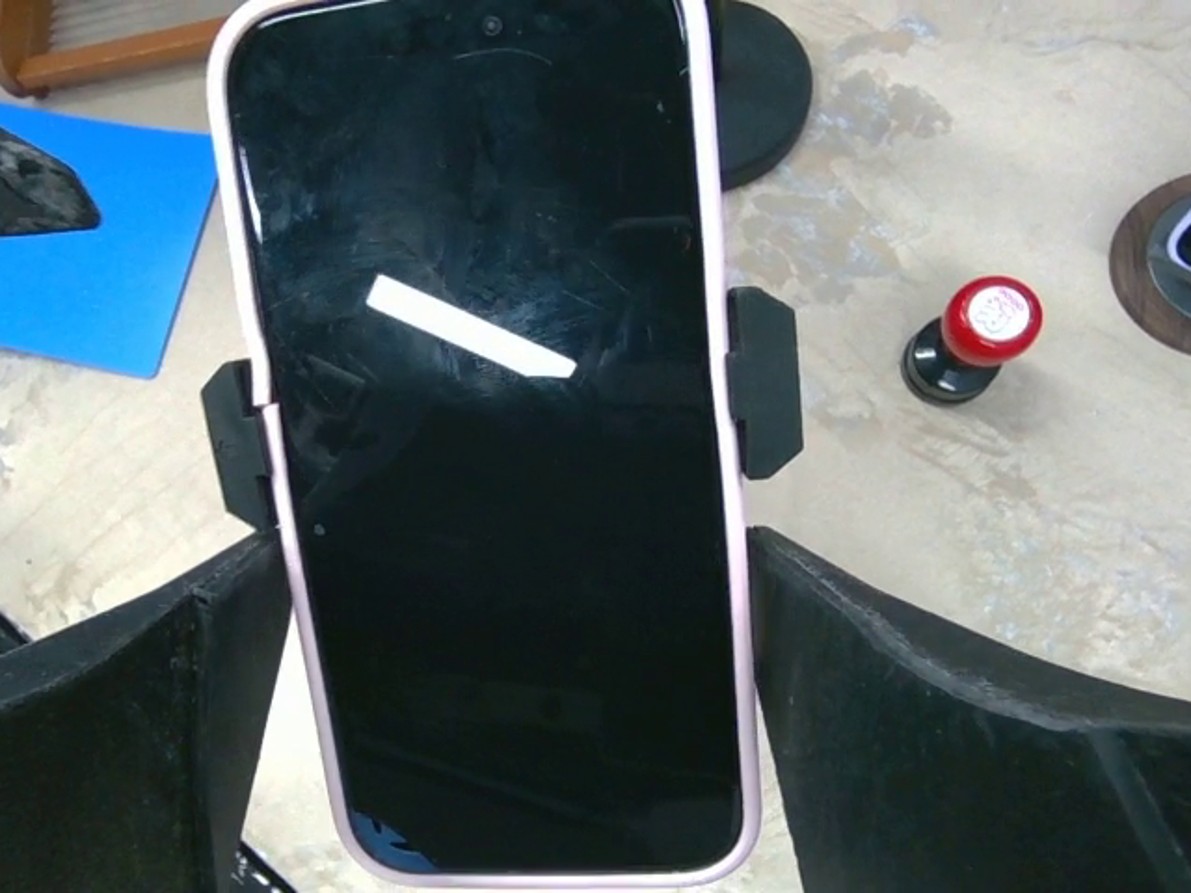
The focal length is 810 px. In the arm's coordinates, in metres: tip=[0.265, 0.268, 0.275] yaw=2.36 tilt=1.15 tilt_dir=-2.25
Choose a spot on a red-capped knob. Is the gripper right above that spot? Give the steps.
Red-capped knob: pixel (992, 317)
Going straight down, the gripper lands at: (514, 542)
Error right in the picture ≈ 0.153 m
Error up in the picture ≈ 0.113 m
Picture right, in the arm's axes = (cos(yaw), sin(yaw)) = (cos(2.36), sin(2.36)) = (-0.710, 0.704)
Picture up, in the arm's axes = (-sin(yaw), cos(yaw)) = (-0.704, -0.710)
Move = error right × picture right + error up × picture up = 0.153 × (-0.710, 0.704) + 0.113 × (-0.704, -0.710) = (-0.188, 0.027) m
New position = tip + move = (0.265, 0.268) + (-0.188, 0.027) = (0.077, 0.295) m
Length of the move = √((-0.188)² + 0.027²) = 0.190 m
Lined up (within 0.02 m)? 0.190 ≥ 0.02, so no
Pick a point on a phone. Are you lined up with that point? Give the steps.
Phone: pixel (471, 181)
Going straight down, the gripper lands at: (514, 542)
Error right in the picture ≈ 0.004 m
Error up in the picture ≈ 0.047 m
Picture right, in the arm's axes = (cos(yaw), sin(yaw)) = (cos(2.36), sin(2.36)) = (-0.710, 0.704)
Picture up, in the arm's axes = (-sin(yaw), cos(yaw)) = (-0.704, -0.710)
Move = error right × picture right + error up × picture up = 0.004 × (-0.710, 0.704) + 0.047 × (-0.704, -0.710) = (-0.036, -0.031) m
New position = tip + move = (0.265, 0.268) + (-0.036, -0.031) = (0.229, 0.237) m
Length of the move = √((-0.036)² + (-0.031)²) = 0.048 m
Lined up (within 0.02 m)? 0.048 ≥ 0.02, so no
